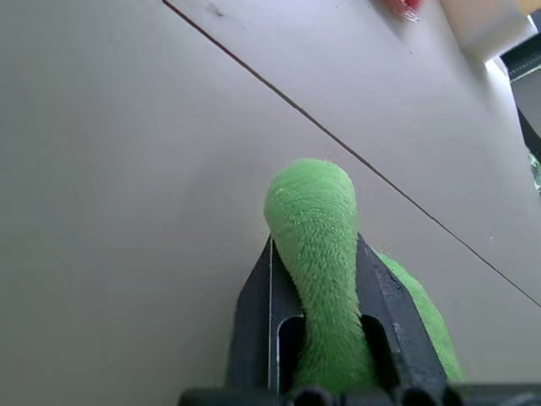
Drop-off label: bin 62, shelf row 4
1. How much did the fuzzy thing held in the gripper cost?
Can't tell from the photo.
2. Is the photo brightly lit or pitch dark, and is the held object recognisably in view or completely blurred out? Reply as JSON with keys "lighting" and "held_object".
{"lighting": "brightly lit", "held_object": "recognisably in view"}
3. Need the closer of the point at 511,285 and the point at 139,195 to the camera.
the point at 139,195
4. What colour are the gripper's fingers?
Black or dark grey.
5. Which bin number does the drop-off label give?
Bin 62.
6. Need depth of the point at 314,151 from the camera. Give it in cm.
15.8 cm
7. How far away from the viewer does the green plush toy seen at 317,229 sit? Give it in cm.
6.9 cm
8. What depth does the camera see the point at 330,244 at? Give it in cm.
6.7 cm
